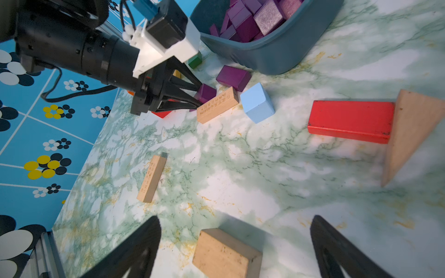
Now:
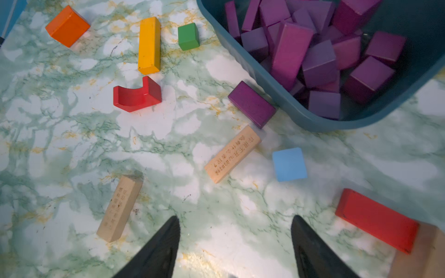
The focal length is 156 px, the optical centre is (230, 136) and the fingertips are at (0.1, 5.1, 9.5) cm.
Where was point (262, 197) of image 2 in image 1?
[244, 141]
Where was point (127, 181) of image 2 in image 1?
[155, 157]
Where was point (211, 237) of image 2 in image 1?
[208, 185]
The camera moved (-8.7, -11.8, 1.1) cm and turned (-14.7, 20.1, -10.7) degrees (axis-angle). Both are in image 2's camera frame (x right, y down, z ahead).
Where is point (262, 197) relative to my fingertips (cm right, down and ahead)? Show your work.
Same point in image 1: (244, 141)
Lens distortion: small
Without the rotation = (244, 141) rotated by (14.7, -20.1, 10.7) degrees = (191, 97)
Disparity in y = 97 - 197 = -100 px
Pixels from centre = 97 - 136 = -39 px
Depth = (focal length × move down - pixels from centre × move ahead) / disparity = (156 × (-11.8) - (-39) × 1.1) / (-100) = (-1840.8 - (-42.9)) / (-100) = -1797.9 / (-100) = 18.0 cm
Right of the camera ≈ 3.6 cm
Down from the camera ≈ 6.6 cm
From the fingertips = (right, down, depth) - fingertips = (3.6, 6.6, 18.0) - (0.1, 5.1, 9.5) = (3.5, 1.5, 8.5) cm
Between the fingers? no
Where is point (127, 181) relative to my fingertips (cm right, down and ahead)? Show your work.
Same point in image 1: (155, 157)
Lens distortion: small
Without the rotation = (155, 157) rotated by (14.7, -20.1, 10.7) degrees = (69, 92)
Disparity in y = 92 - 181 = -89 px
Pixels from centre = 92 - 136 = -44 px
Depth = (focal length × move down - pixels from centre × move ahead) / disparity = (156 × (-11.8) - (-44) × 1.1) / (-89) = (-1840.8 - (-48.4)) / (-89) = -1792.4 / (-89) = 20.1 cm
Right of the camera ≈ -13.4 cm
Down from the camera ≈ 5.5 cm
From the fingertips = (right, down, depth) - fingertips = (-13.4, 5.5, 20.1) - (0.1, 5.1, 9.5) = (-13.5, 0.4, 10.6) cm
Between the fingers? no
